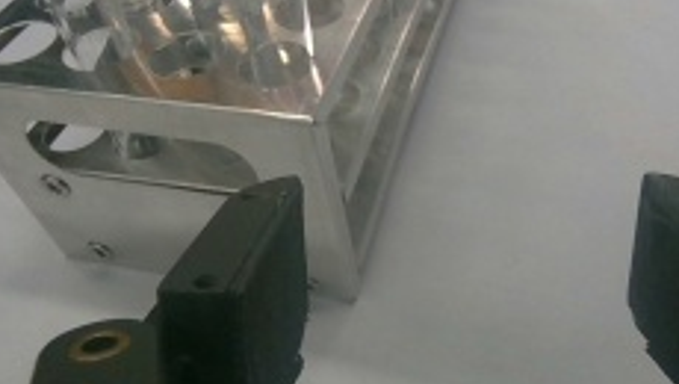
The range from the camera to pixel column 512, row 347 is 17.7 centimetres.
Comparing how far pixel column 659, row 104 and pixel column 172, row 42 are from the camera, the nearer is pixel column 172, row 42.
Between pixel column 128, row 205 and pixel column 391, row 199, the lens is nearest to pixel column 128, row 205.
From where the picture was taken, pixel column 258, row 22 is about 16.8 centimetres away.
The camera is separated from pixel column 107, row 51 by 17.1 centimetres.
